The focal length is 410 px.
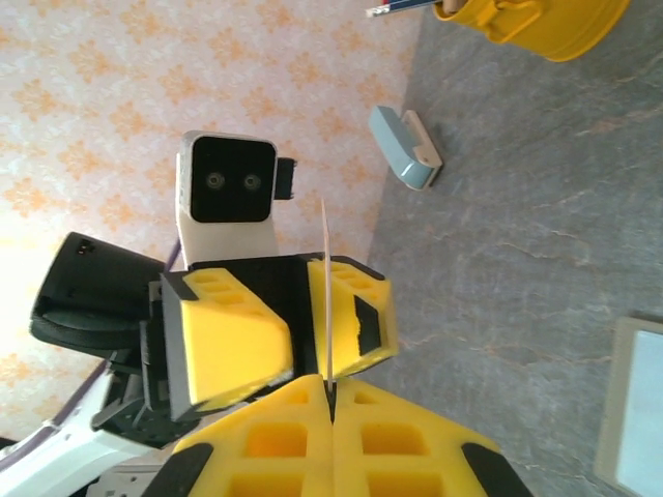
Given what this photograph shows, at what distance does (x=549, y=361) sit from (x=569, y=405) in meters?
0.033

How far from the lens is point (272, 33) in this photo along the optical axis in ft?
2.082

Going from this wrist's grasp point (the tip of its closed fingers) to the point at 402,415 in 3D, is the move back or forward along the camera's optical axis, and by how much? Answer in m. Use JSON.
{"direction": "back", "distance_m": 0.022}

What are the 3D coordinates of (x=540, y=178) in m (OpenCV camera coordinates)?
(0.177, -0.058, 0.349)

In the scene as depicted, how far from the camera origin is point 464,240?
0.439 metres

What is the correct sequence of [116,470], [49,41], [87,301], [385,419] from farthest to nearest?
[49,41] > [116,470] > [87,301] > [385,419]

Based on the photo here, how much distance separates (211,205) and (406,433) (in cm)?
15.2

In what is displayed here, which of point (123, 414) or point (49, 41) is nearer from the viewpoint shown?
point (123, 414)

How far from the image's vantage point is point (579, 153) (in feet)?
1.031

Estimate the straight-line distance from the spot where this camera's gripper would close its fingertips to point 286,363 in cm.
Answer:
3.4

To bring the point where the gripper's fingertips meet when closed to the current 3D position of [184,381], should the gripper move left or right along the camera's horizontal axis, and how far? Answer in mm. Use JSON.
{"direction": "left", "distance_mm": 50}

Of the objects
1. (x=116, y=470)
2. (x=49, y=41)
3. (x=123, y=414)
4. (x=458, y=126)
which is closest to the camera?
(x=123, y=414)

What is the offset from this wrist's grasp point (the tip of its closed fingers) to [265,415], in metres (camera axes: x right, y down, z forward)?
(-0.013, -0.005, -0.022)

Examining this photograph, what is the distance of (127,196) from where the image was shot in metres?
0.626

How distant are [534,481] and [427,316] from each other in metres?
0.207

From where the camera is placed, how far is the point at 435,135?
53.2 centimetres

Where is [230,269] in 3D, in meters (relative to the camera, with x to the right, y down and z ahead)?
(-0.050, 0.012, 0.191)

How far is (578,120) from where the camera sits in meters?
0.320

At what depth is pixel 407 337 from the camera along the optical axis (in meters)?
0.522

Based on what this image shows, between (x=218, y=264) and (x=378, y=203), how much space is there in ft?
1.864

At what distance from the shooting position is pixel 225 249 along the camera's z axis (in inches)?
7.94

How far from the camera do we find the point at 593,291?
28.6cm

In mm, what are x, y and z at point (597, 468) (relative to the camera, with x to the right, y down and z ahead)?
(172, 147, 264)

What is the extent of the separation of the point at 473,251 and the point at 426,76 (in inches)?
11.70

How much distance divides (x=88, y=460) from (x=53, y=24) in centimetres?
57.0

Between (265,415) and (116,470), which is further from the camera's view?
(116,470)
